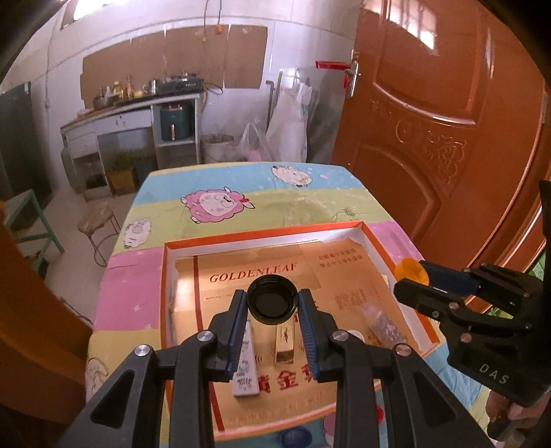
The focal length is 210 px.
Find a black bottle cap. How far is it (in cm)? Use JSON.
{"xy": [272, 302], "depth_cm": 12.7}
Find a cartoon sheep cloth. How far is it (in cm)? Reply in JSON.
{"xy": [220, 203], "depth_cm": 37.5}
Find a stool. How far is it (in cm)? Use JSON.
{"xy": [98, 221], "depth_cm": 82.7}
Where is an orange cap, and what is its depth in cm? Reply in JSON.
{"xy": [408, 269], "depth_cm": 13.5}
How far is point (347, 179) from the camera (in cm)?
51.5
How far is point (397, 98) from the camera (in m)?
0.523
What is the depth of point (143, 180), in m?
1.451
